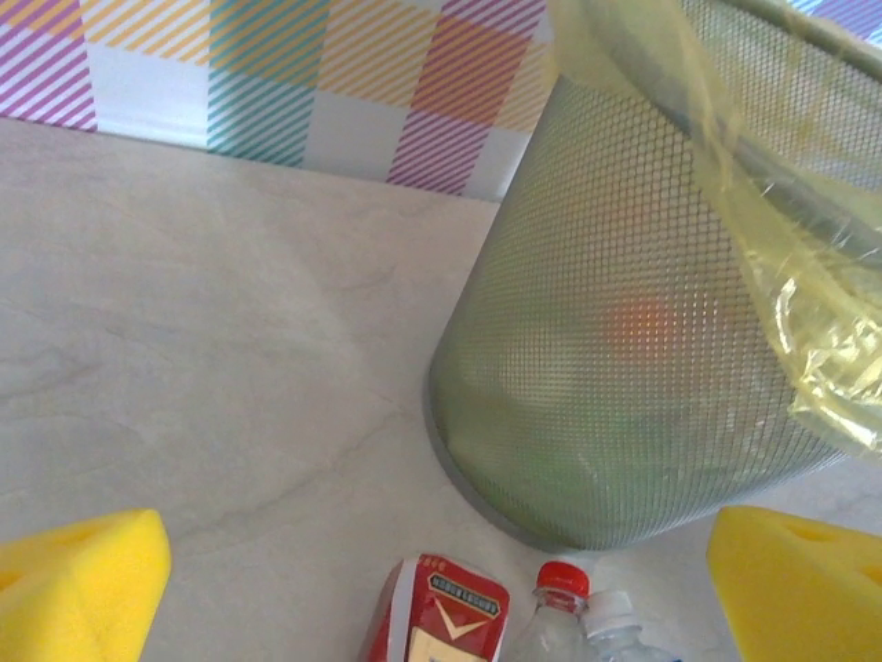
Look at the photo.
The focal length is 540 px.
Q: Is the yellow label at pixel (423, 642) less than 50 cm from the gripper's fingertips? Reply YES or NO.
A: YES.
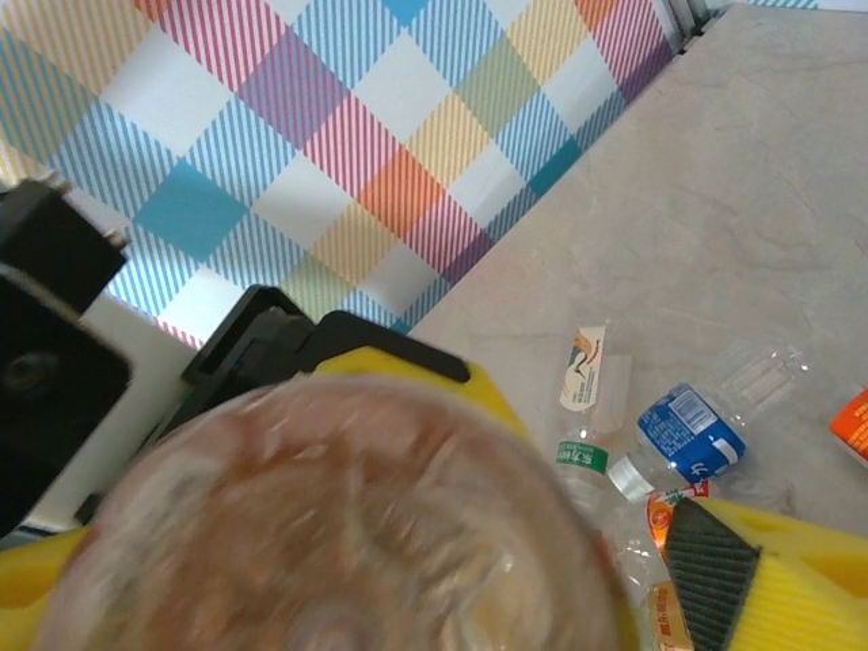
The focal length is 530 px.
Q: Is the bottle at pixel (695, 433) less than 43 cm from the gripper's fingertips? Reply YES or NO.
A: YES.
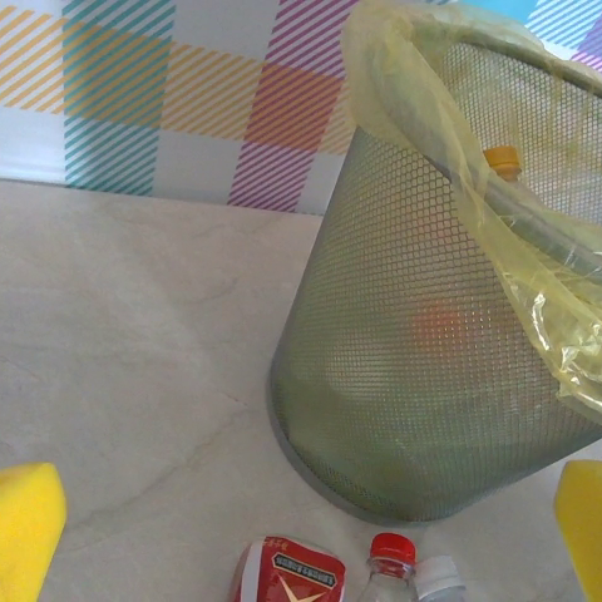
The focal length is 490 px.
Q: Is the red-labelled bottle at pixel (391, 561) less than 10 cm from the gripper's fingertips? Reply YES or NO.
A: NO.
